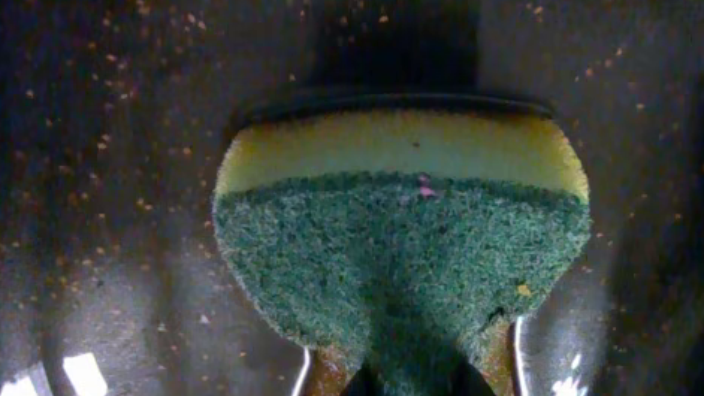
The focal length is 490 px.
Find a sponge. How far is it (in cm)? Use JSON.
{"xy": [401, 214], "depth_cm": 7.6}
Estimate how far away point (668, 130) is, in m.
0.099
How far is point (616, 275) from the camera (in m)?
0.111
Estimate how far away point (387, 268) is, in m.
0.081
